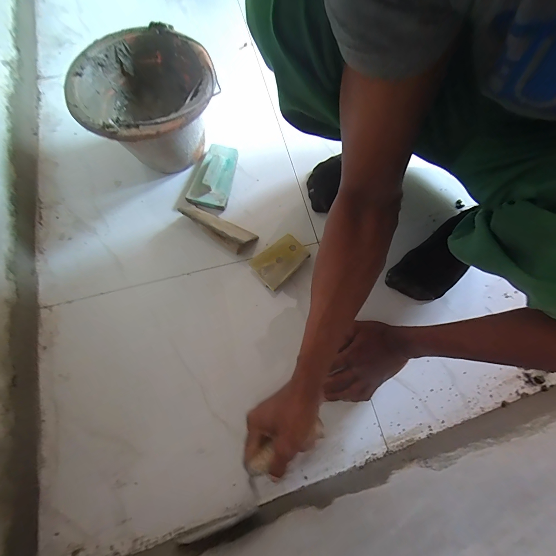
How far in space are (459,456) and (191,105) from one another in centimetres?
67.4

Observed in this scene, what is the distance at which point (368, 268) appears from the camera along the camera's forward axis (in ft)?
1.161

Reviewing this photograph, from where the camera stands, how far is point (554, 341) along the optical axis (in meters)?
0.306

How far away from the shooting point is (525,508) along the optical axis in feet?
0.852

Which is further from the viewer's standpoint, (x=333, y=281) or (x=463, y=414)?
(x=463, y=414)

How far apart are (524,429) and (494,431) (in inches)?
1.44

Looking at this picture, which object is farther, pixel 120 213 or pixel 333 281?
pixel 120 213

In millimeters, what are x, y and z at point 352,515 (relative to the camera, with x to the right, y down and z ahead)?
(92, 294, 335)

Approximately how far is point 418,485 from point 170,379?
0.416m

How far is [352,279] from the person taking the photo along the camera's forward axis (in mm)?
347

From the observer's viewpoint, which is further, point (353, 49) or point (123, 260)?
point (123, 260)

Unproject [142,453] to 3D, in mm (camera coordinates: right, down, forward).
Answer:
(-226, 293, 452)

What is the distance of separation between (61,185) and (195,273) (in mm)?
366

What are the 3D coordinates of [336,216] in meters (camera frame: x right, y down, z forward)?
(0.072, -0.075, 0.328)

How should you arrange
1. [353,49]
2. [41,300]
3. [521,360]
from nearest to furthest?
[353,49]
[521,360]
[41,300]

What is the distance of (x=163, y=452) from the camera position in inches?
17.85

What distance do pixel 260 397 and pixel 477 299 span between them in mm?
471

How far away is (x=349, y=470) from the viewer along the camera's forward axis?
438mm

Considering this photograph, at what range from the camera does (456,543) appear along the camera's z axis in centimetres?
24.8

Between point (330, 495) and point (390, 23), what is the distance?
0.534 metres

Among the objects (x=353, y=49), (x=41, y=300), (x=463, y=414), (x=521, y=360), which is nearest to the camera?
(x=353, y=49)

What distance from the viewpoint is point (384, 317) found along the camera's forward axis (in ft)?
1.779

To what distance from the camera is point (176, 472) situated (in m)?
0.443
